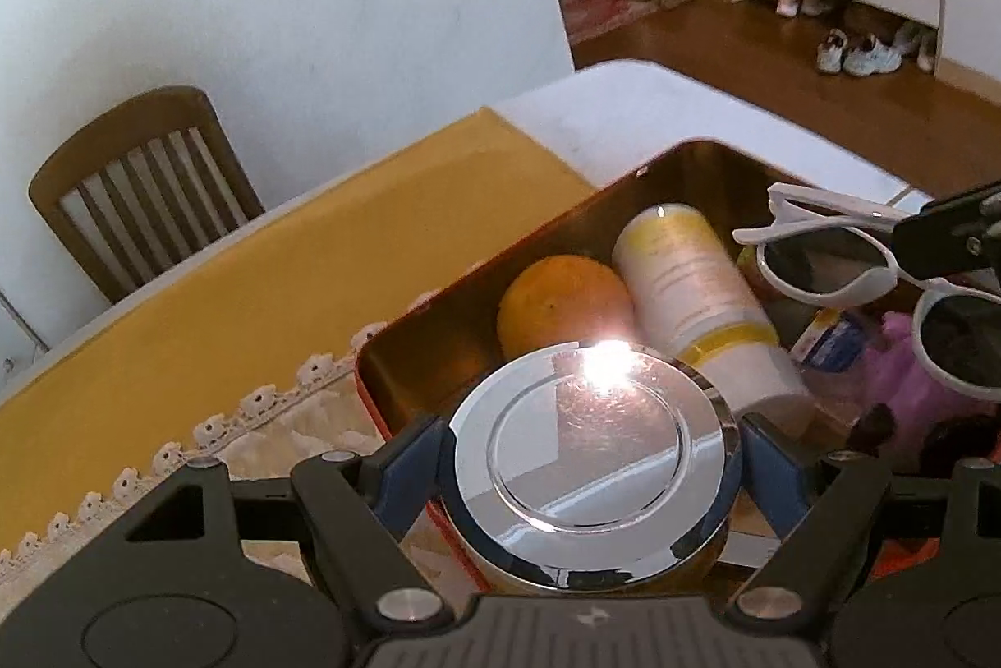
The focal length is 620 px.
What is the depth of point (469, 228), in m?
0.355
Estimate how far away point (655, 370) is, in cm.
15.7
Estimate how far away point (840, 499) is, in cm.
8.2
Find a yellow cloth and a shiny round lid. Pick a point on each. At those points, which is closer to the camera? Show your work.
Yellow cloth: pixel (402, 228), depth ~ 36.9 cm
Shiny round lid: pixel (599, 461), depth ~ 13.7 cm
Comparison: 13.7 < 36.9
Closer to the camera: shiny round lid
